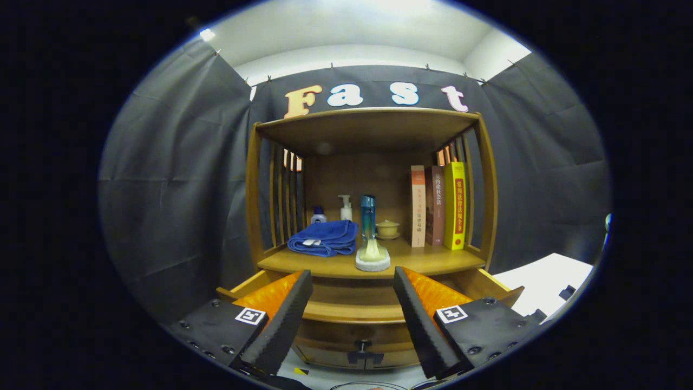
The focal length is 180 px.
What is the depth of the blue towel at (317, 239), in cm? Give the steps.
Physical size ~ 20.4 cm
Opposite edges: (287, 243), (356, 236)
Size in pixels = sqrt((356 - 287)**2 + (243 - 236)**2) = 69 px
Distance = focal length * physical size / size in pixels = 180 * 20.4 / 69 = 53.2 cm
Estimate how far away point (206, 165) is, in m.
0.746
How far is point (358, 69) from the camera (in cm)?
121.2
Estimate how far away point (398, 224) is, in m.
0.630
